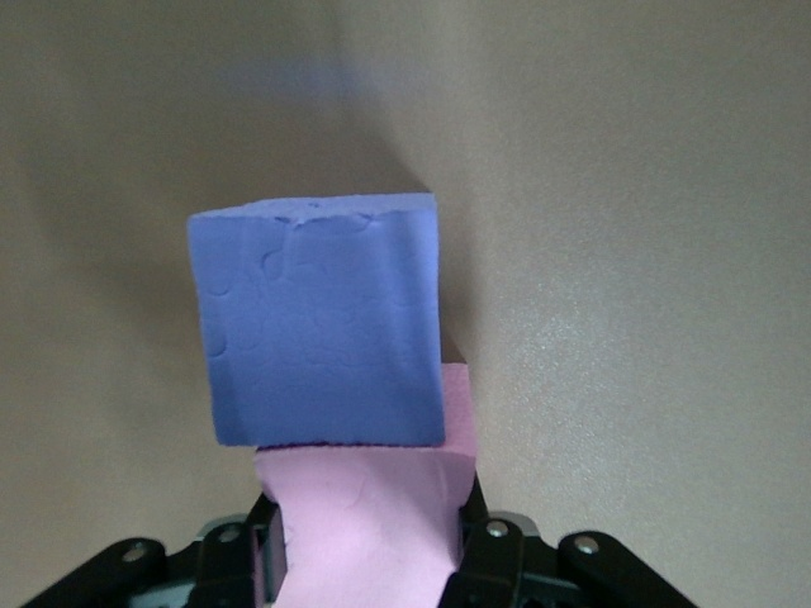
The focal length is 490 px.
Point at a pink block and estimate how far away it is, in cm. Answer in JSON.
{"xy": [370, 512], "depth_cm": 12.0}
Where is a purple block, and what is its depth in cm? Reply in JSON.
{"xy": [319, 309], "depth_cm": 10.7}
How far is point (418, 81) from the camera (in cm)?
15.5
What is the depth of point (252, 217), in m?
0.102
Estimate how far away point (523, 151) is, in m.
0.159
